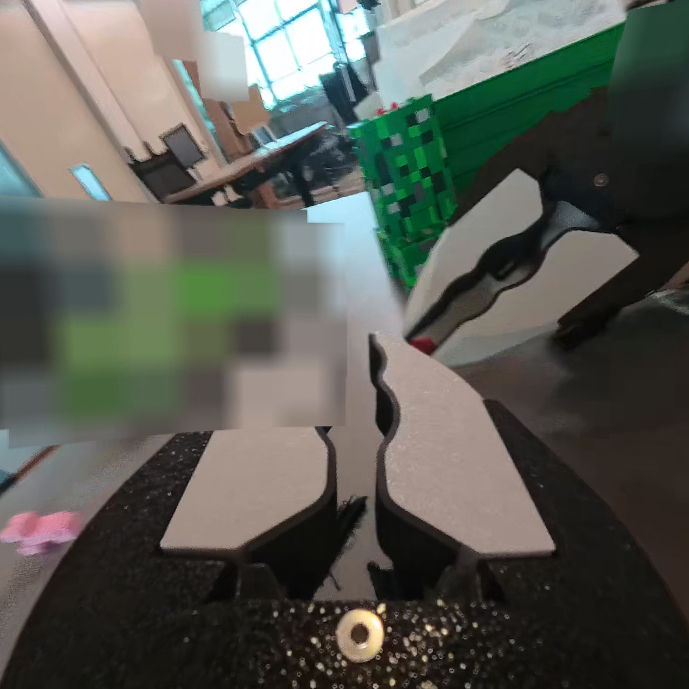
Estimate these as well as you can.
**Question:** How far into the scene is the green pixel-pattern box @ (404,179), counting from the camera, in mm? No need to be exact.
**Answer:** ~336 millimetres

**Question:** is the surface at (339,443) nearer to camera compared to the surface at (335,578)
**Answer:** nope

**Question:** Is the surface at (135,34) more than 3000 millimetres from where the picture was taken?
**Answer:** yep

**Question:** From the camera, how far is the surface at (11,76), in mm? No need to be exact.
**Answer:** ~3399 millimetres

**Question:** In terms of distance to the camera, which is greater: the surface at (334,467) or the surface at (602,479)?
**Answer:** the surface at (602,479)

